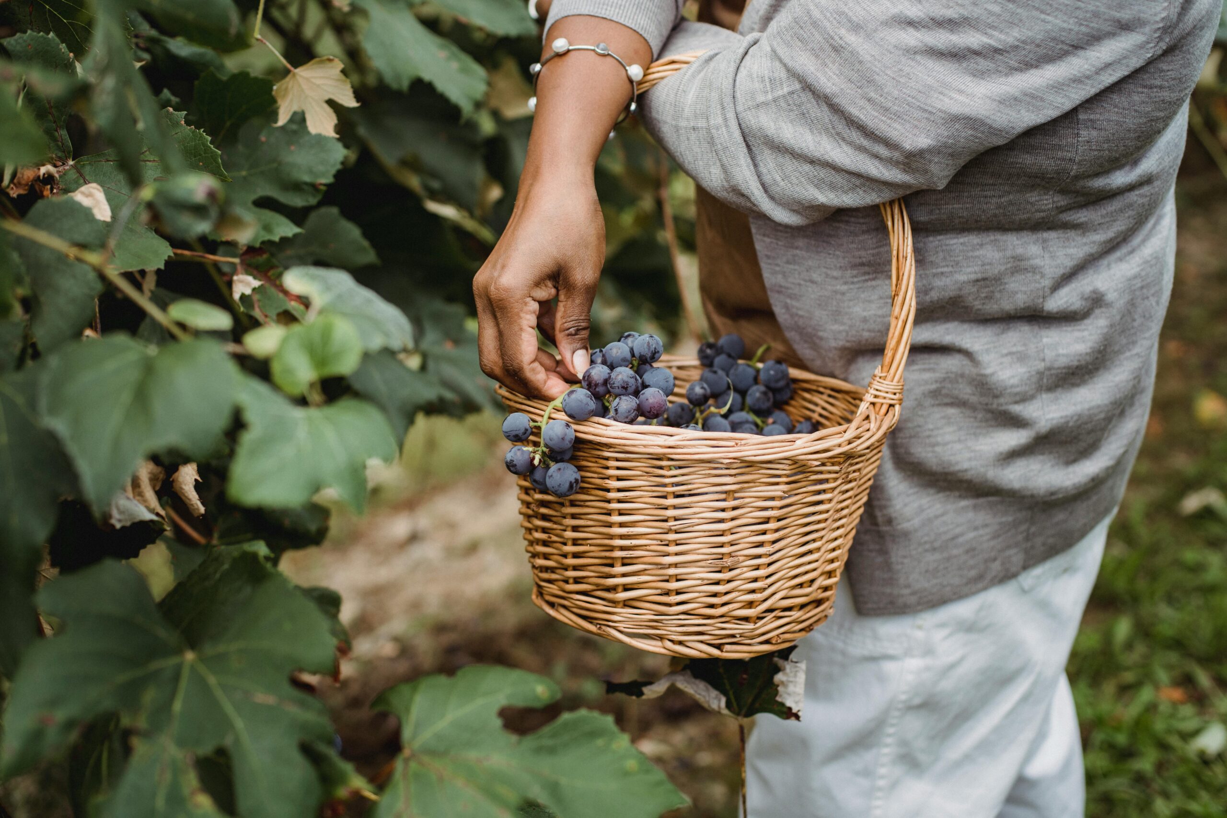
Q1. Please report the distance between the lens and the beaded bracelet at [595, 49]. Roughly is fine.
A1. 31 in.

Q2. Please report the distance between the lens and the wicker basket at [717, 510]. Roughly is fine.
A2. 27 in.

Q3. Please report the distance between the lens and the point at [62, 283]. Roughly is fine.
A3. 22 in.

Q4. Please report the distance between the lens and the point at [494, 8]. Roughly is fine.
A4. 39 in.

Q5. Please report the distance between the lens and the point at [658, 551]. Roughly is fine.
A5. 28 in.

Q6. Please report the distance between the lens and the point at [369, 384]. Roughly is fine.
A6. 35 in.

